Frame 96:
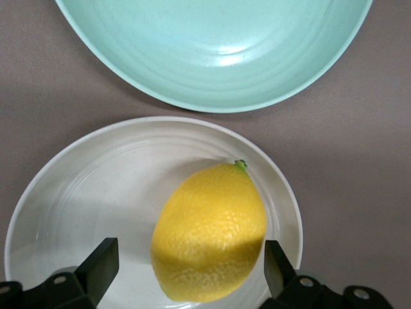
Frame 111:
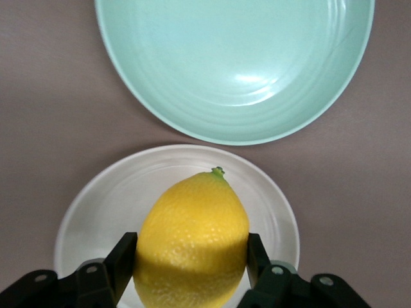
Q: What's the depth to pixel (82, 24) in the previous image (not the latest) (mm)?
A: 135 millimetres
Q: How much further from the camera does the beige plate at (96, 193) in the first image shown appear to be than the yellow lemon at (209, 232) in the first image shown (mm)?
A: 42 millimetres
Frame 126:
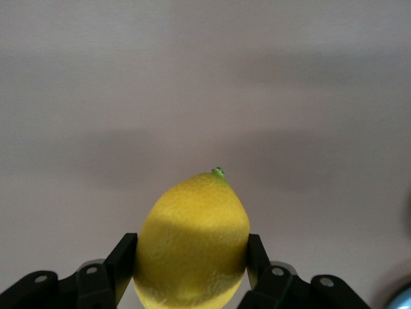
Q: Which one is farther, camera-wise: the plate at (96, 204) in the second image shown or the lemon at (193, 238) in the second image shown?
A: the plate
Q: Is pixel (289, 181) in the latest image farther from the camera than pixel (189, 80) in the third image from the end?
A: yes
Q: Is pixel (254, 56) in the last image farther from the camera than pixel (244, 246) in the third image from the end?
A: yes
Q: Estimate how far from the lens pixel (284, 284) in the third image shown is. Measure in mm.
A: 104 millimetres
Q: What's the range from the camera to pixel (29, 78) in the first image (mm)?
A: 156 millimetres
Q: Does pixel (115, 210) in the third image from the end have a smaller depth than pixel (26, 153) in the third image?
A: yes
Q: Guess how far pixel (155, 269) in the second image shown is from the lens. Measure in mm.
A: 127 millimetres
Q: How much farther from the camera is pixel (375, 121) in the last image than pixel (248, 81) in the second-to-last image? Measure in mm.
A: 92 millimetres
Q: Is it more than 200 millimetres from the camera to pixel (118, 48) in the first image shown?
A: no
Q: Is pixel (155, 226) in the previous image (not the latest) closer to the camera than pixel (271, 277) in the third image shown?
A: no
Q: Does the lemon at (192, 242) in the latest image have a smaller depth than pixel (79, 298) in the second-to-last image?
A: no
